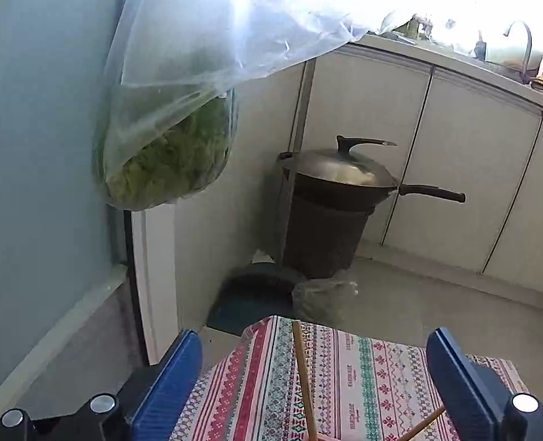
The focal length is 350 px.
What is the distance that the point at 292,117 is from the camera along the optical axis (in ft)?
3.682

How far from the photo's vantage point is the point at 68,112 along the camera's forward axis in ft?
0.667

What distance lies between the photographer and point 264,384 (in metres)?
0.424

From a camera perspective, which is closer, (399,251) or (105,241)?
(105,241)

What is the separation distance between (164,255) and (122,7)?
0.251 metres

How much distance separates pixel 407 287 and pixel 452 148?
0.504 metres

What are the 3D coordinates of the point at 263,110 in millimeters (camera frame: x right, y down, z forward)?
(-25, -280, 858)

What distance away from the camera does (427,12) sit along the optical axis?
1313mm

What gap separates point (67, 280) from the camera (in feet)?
0.790

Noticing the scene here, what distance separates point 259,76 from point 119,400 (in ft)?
0.498

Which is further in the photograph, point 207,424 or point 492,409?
point 207,424

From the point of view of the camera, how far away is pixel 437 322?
97.8cm

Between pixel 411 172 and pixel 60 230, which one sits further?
pixel 411 172

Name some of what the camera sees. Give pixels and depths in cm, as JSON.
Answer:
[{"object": "lidded wok", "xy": [344, 172], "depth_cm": 85.5}, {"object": "dark bin", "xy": [322, 237], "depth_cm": 95.2}, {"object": "patterned tablecloth", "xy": [226, 439], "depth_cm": 34.0}]

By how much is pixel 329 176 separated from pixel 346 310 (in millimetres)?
416

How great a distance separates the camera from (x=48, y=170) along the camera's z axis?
200 mm

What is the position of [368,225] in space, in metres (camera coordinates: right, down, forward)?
(0.341, 0.016, 1.191)

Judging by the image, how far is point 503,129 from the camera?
898 millimetres
